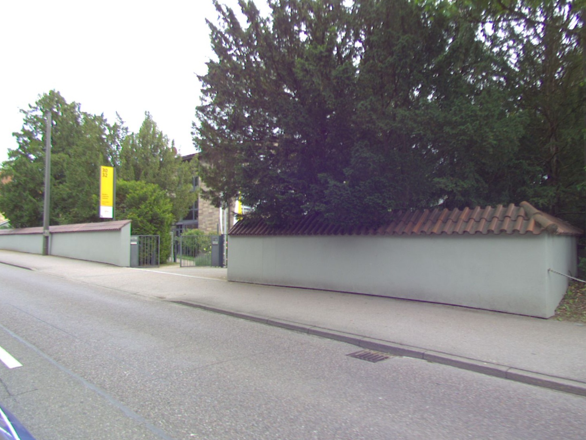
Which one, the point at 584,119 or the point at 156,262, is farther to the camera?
the point at 156,262

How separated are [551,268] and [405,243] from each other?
2.84 metres

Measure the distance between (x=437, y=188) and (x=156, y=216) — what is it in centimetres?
1773

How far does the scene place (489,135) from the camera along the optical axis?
23.1 ft

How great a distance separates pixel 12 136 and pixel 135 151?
1736 cm

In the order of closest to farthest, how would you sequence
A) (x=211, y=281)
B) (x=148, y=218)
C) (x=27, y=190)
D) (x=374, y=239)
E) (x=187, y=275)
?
(x=374, y=239)
(x=211, y=281)
(x=187, y=275)
(x=148, y=218)
(x=27, y=190)

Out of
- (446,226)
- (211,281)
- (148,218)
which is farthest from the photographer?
(148,218)

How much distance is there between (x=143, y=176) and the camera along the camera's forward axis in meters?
23.7

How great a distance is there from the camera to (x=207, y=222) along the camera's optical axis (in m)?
35.9

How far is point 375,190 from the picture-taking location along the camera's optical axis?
28.5 ft

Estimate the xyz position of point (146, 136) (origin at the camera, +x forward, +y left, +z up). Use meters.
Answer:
(25.60, 8.99, 5.00)

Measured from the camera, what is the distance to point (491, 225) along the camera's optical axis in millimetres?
7400

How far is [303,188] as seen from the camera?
10.2 m

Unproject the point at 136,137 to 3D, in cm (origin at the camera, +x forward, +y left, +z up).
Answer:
(2680, 1006, 519)

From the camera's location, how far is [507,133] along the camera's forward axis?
7.49 m

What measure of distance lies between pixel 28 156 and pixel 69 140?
5888mm

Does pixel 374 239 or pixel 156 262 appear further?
pixel 156 262

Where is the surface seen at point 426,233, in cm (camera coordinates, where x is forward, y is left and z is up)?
(823, -281, -28)

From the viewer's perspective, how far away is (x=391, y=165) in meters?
8.41

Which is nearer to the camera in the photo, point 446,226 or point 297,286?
point 446,226

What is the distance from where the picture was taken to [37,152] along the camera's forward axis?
34.4 metres

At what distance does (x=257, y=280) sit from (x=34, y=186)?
30439 mm

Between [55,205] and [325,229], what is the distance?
30854 mm
